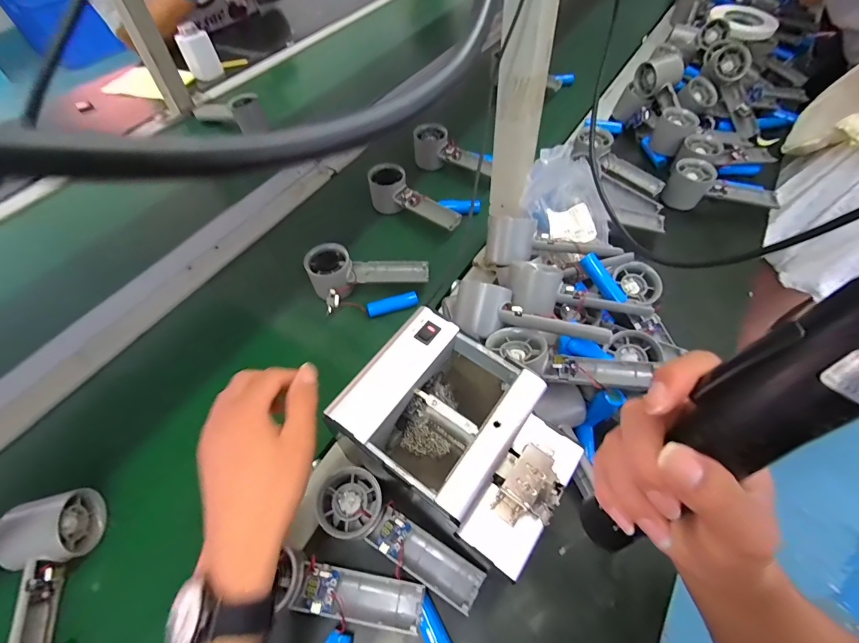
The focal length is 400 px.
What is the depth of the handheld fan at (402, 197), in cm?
61.3
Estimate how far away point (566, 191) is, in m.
0.45
